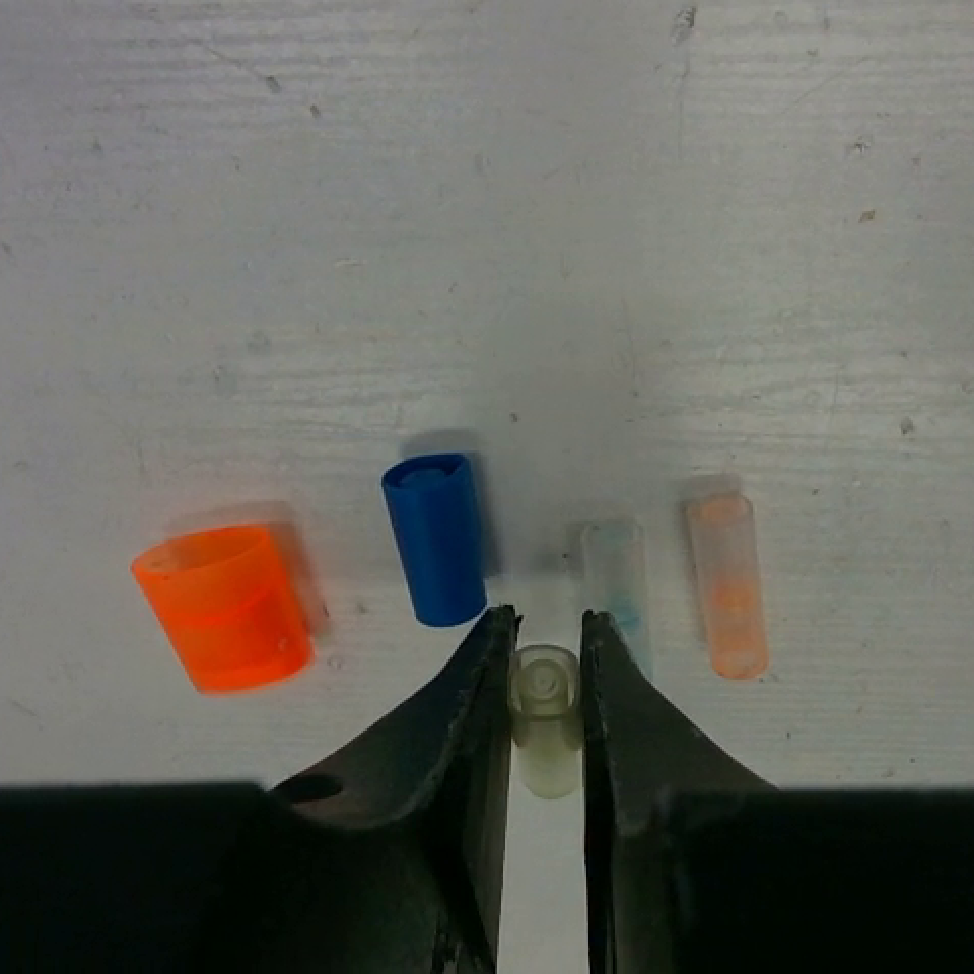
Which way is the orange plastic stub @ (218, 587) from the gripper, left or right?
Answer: left
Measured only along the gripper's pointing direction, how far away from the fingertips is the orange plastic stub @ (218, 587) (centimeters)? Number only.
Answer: 0.7
